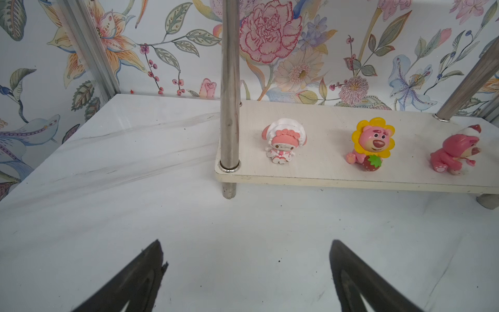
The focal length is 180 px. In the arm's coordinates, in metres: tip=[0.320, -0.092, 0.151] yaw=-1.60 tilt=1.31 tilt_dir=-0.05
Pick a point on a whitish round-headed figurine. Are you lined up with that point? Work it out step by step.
Whitish round-headed figurine: at (284, 134)
Where the gripper would land if it went straight down: (235, 305)
Gap right in the image ≈ 0.049 m
Gap up in the image ≈ 0.139 m
Image right, in the arm's axes = (cos(yaw), sin(yaw)) = (cos(-1.60), sin(-1.60)) = (-0.029, -1.000)
Image up, in the arm's axes = (-sin(yaw), cos(yaw)) = (1.000, -0.029)
Move = gap right × image right + gap up × image up = 0.049 × (-0.029, -1.000) + 0.139 × (1.000, -0.029) = (0.138, -0.053) m
Target = tip + move = (0.320, -0.092) + (0.138, -0.053) = (0.458, -0.145) m
Length of the move = √(0.138² + (-0.053)²) = 0.148 m
Lined up (within 0.02 m)? 0.148 ≥ 0.02, so no
